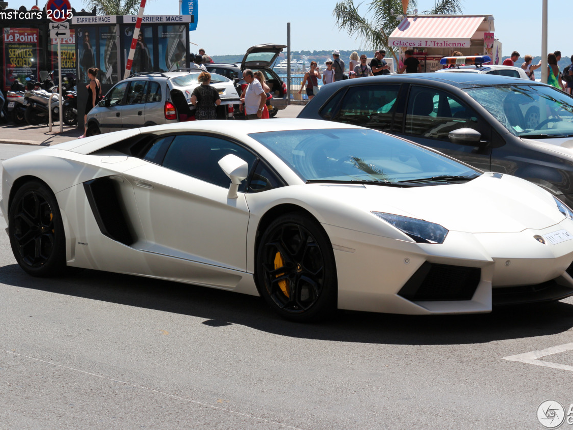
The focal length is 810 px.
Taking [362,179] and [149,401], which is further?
[362,179]

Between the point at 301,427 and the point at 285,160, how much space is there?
2.11m

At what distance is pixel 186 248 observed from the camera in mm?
5284

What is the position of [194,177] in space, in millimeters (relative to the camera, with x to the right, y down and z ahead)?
(-608, -249, 5355)

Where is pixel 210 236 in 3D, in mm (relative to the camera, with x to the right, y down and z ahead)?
(-484, 136, 5144)

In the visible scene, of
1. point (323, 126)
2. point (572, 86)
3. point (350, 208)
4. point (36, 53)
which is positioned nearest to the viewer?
point (350, 208)

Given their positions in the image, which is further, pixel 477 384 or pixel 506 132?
pixel 506 132

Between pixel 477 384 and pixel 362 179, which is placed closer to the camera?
pixel 477 384

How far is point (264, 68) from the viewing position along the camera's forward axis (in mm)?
26674

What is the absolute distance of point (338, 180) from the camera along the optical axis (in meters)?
4.86

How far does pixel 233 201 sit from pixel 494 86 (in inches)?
125

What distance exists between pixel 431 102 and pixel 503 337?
10.2 ft

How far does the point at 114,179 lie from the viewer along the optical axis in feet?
18.8

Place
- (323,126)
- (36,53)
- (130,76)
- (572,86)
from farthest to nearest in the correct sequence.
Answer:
(36,53)
(572,86)
(130,76)
(323,126)

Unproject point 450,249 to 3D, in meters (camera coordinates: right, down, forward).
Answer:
(0.87, 0.18, 4.32)

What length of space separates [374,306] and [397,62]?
29.6 meters

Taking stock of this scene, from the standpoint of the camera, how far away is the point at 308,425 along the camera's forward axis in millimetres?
3294

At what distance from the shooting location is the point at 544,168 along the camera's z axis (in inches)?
243

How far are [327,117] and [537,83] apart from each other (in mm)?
1968

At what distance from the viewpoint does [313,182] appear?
4.82 metres

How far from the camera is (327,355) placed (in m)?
4.21

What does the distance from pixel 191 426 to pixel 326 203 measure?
1674 mm

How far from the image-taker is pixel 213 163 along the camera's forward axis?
17.5 feet
